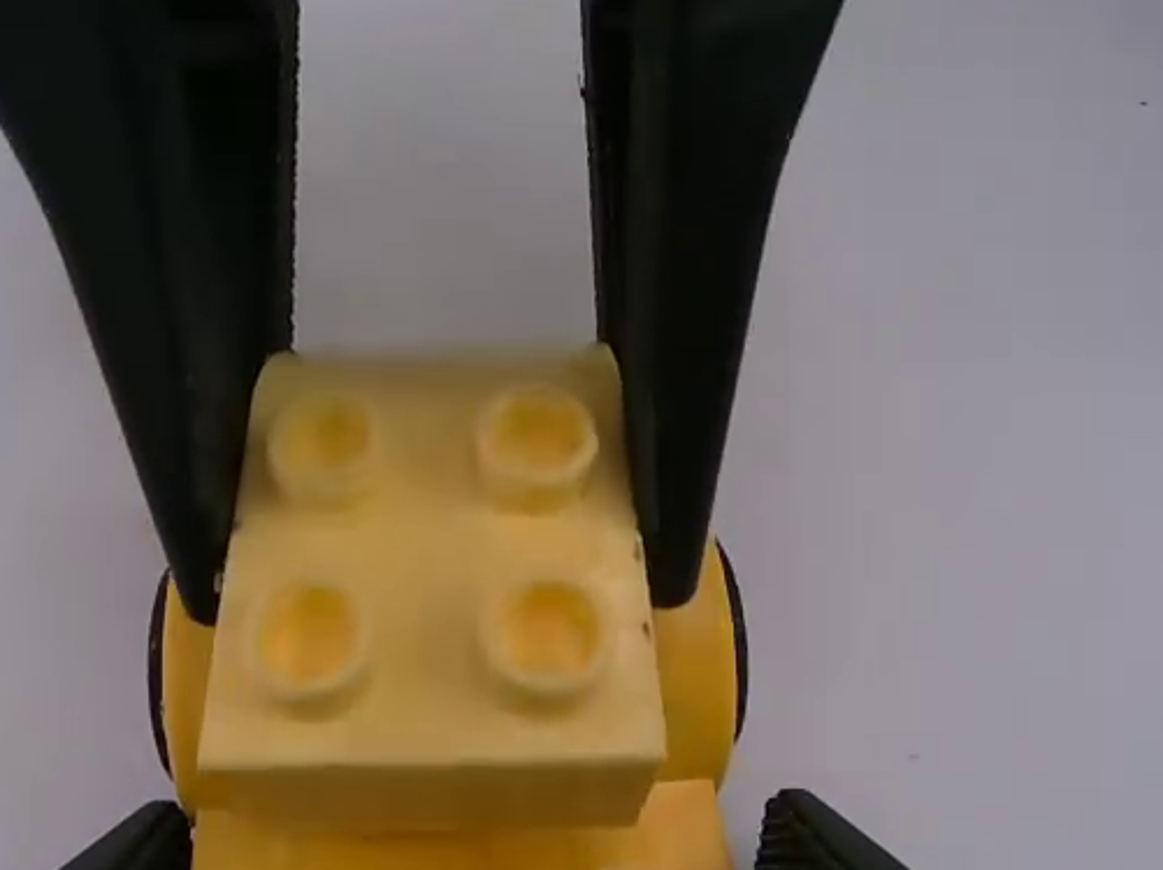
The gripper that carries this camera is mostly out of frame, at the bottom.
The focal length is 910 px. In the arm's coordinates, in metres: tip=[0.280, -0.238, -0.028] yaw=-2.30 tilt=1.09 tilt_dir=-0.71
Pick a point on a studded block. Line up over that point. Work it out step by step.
Studded block: at (430, 650)
Spot straight below the gripper: (479, 847)
Error right in the image ≈ -0.002 m
Error up in the image ≈ 0.005 m
Image right, in the arm's axes = (cos(yaw), sin(yaw)) = (cos(-2.30), sin(-2.30)) = (-0.666, -0.746)
Image up, in the arm's axes = (-sin(yaw), cos(yaw)) = (0.746, -0.666)
Move = error right × image right + error up × image up = -0.002 × (-0.666, -0.746) + 0.005 × (0.746, -0.666) = (0.005, -0.002) m
Goal = tip + move = (0.280, -0.238) + (0.005, -0.002) = (0.285, -0.240) m
Distance to move = √(0.005² + (-0.002)²) = 0.005 m
Already lined up (within 0.02 m)? 0.005 < 0.02, so yes
